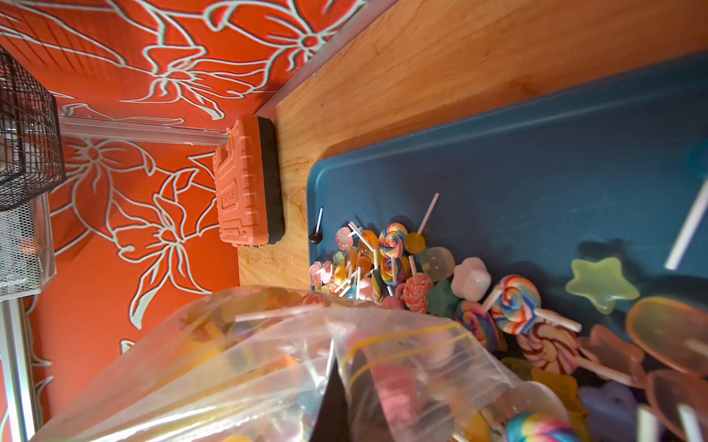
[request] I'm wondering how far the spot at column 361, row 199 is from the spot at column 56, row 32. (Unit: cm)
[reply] 38.5 cm
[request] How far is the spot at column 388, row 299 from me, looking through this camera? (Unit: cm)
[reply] 20.2 cm
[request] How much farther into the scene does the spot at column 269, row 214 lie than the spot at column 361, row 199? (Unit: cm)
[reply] 16.0 cm
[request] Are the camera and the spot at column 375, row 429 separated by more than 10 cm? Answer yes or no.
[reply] No
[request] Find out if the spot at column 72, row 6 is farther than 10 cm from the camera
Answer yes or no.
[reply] Yes
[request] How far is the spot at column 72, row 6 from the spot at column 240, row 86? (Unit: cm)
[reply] 20.5 cm
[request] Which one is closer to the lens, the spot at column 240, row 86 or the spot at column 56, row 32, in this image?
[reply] The spot at column 56, row 32
